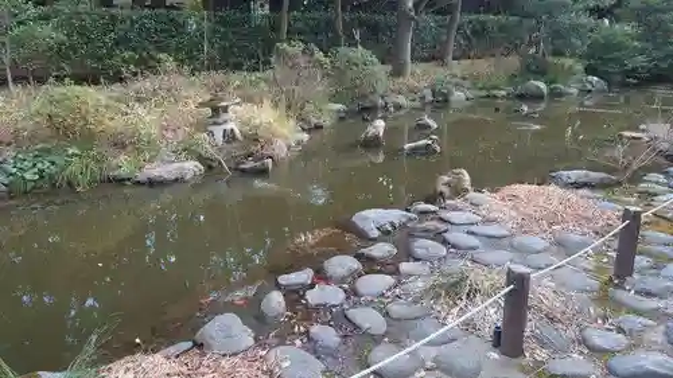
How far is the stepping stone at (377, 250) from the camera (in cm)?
430.1
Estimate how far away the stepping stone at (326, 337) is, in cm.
310.9
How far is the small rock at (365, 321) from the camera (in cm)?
325.0
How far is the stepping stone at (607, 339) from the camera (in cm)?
297.3
